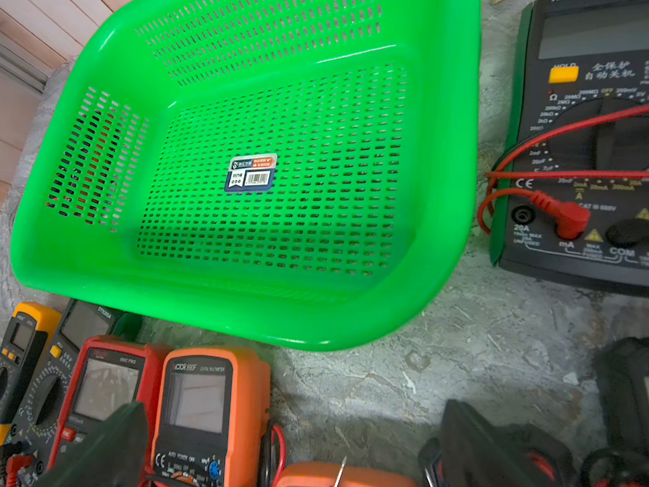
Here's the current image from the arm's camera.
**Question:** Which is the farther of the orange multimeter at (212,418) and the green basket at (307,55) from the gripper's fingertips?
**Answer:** The green basket

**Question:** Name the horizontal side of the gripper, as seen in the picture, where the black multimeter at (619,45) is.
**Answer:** Right

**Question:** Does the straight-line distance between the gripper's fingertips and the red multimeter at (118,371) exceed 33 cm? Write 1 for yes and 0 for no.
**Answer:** 0

